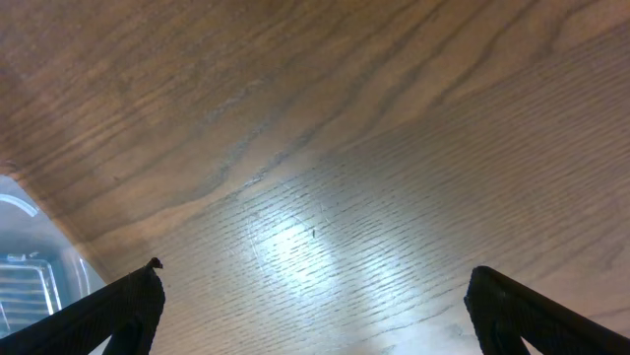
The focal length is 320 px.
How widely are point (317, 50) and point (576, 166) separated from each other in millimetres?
193

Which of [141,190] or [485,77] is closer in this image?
[485,77]

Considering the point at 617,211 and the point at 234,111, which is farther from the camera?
the point at 617,211

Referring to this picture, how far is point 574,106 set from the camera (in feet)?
0.669

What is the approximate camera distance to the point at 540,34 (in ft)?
0.621

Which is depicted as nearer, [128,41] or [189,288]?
[128,41]

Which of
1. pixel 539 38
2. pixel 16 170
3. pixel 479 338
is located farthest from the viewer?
pixel 16 170

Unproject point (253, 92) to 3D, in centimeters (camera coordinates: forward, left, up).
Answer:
(20.4, 3.8, 5.4)

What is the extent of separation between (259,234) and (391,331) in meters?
0.144

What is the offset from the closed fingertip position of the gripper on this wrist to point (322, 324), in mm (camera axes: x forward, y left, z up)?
(177, -9, -92)

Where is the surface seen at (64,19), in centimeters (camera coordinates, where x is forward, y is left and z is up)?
(19.0, 14.9, 9.4)

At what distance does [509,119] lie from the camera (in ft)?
0.682

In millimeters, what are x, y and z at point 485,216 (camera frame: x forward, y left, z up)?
(233, -127, -29)

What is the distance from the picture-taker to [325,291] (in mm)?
259

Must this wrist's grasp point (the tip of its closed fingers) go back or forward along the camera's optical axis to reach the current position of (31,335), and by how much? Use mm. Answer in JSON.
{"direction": "back", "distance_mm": 36}

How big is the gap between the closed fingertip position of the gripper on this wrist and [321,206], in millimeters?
138

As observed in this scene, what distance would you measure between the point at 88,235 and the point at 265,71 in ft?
0.611

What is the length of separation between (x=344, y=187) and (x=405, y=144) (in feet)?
0.168

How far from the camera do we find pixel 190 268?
0.831ft

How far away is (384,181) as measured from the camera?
0.225 metres

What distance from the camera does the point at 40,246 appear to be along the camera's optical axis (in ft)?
0.810

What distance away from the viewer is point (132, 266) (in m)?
0.253

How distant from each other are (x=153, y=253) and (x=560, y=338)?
25.7 centimetres

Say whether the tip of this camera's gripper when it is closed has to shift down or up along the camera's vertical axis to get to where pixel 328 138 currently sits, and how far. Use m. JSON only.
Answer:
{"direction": "up", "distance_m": 0.060}

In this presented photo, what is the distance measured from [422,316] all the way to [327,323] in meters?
0.080

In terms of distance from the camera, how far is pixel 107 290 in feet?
0.251

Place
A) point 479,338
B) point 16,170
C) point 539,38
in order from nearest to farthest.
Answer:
point 479,338
point 539,38
point 16,170
